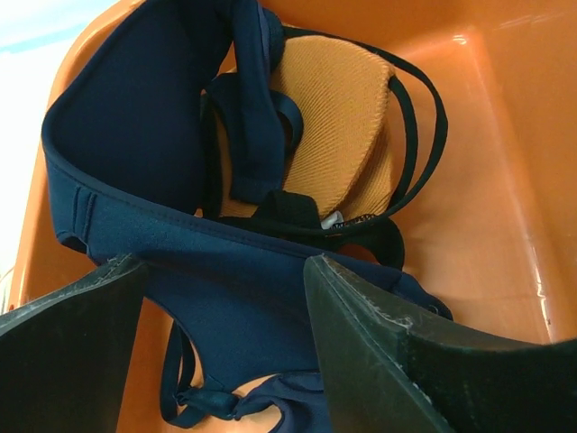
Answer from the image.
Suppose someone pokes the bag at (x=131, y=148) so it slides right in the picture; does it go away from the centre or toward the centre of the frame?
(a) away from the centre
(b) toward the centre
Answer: (b) toward the centre
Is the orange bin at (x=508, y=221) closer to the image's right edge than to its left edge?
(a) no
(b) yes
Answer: (b) yes
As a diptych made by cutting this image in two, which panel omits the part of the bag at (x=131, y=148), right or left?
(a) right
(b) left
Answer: (a) right
